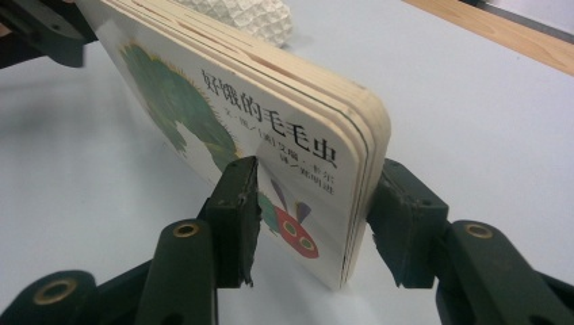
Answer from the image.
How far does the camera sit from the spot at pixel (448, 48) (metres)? 0.300 metres
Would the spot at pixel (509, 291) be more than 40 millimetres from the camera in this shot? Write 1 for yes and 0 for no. 1
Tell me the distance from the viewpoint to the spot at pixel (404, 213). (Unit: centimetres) 7.3 centimetres
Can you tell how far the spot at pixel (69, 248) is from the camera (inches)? 7.4 inches
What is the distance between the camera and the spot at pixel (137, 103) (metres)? 0.282 metres
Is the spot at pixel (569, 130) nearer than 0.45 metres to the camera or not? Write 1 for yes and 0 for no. 1
